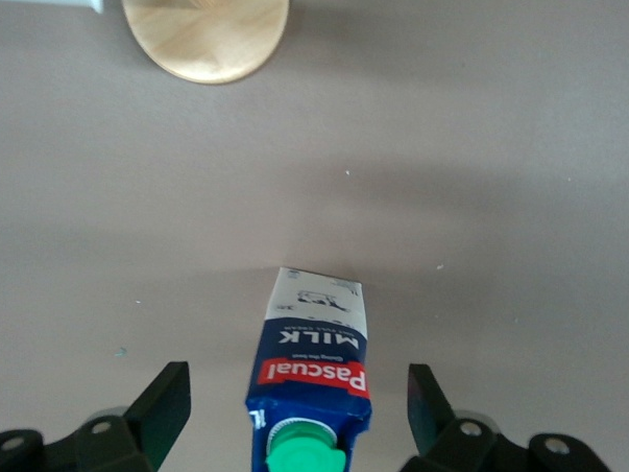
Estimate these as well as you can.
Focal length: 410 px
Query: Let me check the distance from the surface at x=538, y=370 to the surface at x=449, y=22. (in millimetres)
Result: about 326 millimetres
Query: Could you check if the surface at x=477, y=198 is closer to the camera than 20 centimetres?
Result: no
